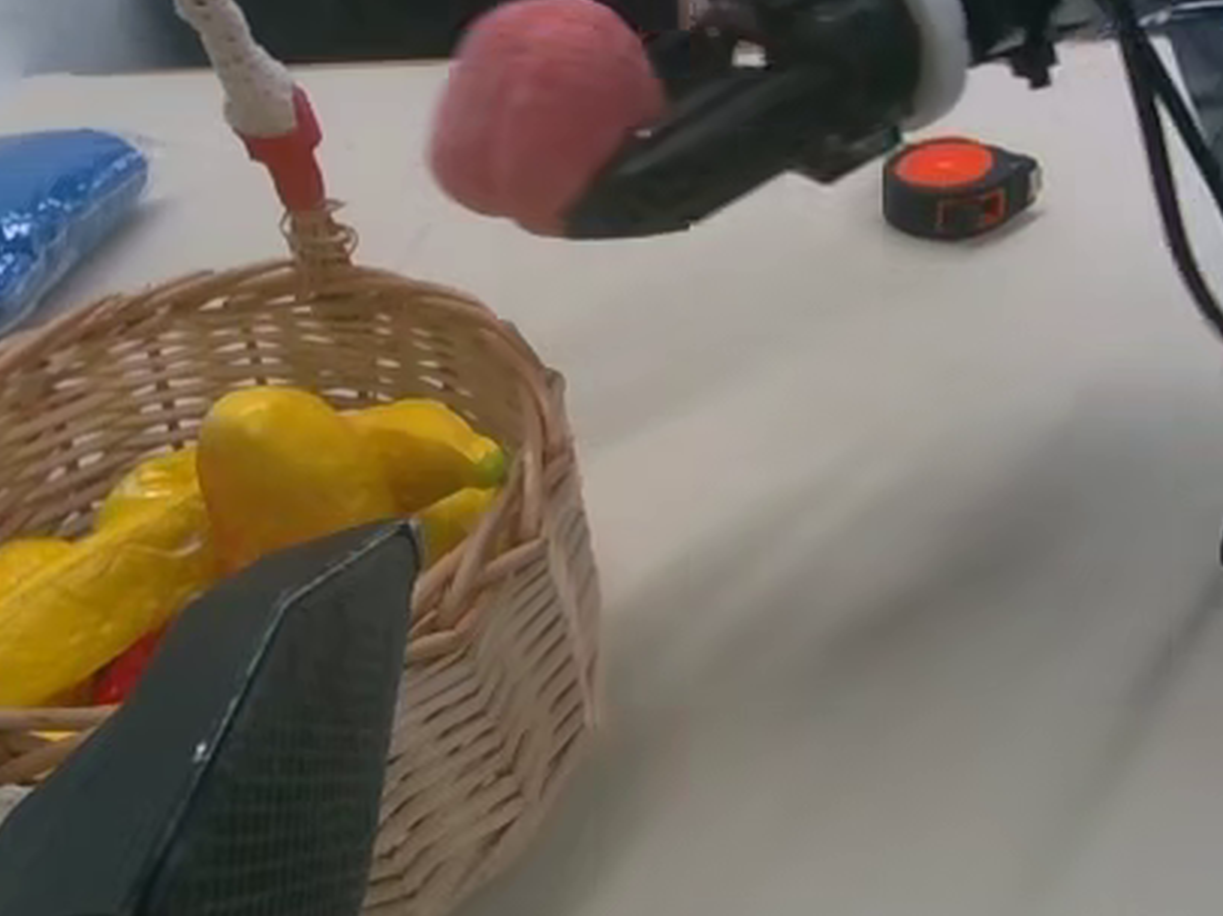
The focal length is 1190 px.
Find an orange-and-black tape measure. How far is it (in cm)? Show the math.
Position in the image: (953, 188)
Edge pixels: (884, 189), (1040, 189)
Size in pixels = 1040 - 884 = 156 px
Real size ≈ 7.4 cm
Depth = focal length · real size / size in pixels = 1190 · 7.4 / 156 = 56.4 cm
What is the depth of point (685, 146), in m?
0.270
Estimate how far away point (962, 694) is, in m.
0.340
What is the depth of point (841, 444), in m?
0.433
